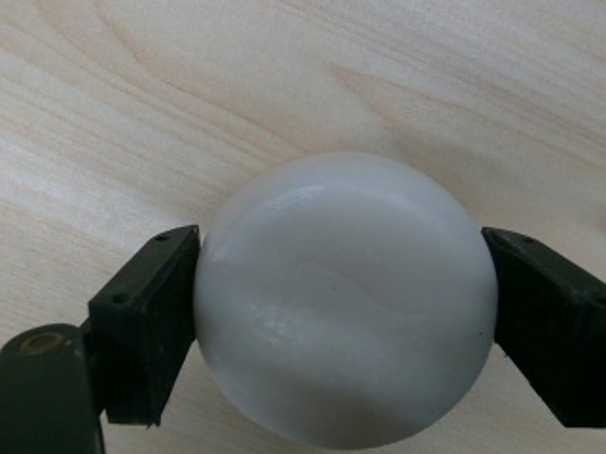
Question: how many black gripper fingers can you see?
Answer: Two fingers

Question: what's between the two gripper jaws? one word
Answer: Ball

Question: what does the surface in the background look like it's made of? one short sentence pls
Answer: It looks like light wood or a wood-grain laminate.

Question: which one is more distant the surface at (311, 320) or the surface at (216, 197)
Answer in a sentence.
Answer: Of the surface at (311, 320) and the surface at (216, 197), the more remote from the camera is the surface at (216, 197).

